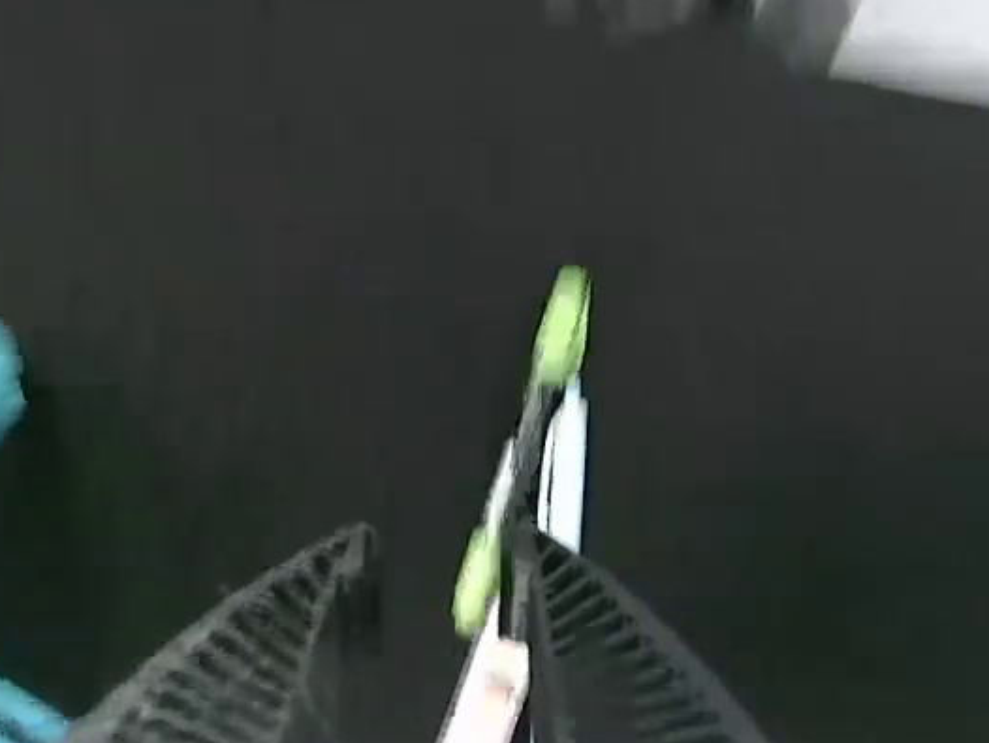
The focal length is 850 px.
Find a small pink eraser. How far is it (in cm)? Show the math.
Location: (495, 683)
Edge pixels: (454, 697), (518, 719)
Apparent span = sqrt((518 - 454)**2 + (719 - 697)**2) = 68 px
Real span ~ 2.0 cm
Depth = focal length * real span / apparent span = 850 * 2.0 / 68 = 25.0 cm
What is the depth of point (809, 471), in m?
0.299
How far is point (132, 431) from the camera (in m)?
0.291
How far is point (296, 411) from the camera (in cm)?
29.8
